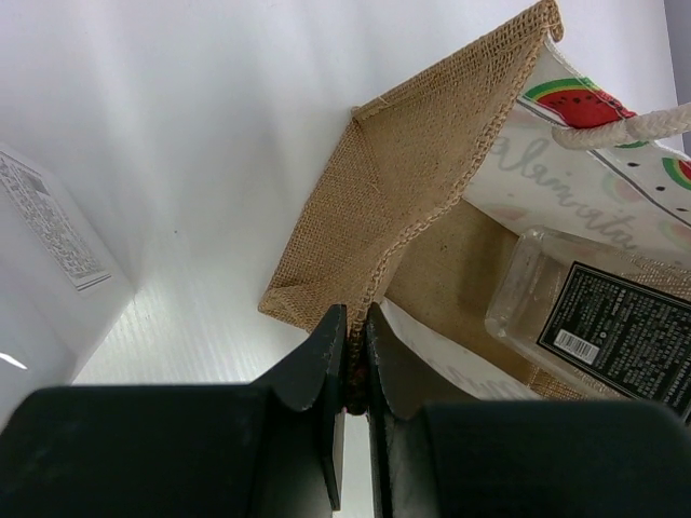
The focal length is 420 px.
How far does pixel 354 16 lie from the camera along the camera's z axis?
0.262 metres

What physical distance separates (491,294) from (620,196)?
12.7cm

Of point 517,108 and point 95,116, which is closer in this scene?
point 517,108

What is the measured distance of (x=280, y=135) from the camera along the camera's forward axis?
245 millimetres

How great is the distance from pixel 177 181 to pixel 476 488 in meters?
0.226

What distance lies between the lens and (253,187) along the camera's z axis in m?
0.240

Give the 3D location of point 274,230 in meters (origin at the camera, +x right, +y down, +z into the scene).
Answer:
(-0.044, -0.017, 0.245)

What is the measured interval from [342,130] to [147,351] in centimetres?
16.9

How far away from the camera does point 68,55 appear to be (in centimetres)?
20.3

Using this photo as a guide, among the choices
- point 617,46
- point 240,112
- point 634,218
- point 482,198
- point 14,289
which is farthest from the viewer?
point 617,46

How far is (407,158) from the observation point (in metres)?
0.195

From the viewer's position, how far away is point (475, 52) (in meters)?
0.154

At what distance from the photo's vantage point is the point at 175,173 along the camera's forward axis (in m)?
0.223

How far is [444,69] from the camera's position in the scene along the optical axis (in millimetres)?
171

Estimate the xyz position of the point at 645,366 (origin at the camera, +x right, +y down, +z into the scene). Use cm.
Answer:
(15.5, 5.6, 22.0)

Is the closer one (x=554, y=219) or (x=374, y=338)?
(x=374, y=338)

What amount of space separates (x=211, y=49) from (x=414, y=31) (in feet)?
0.440
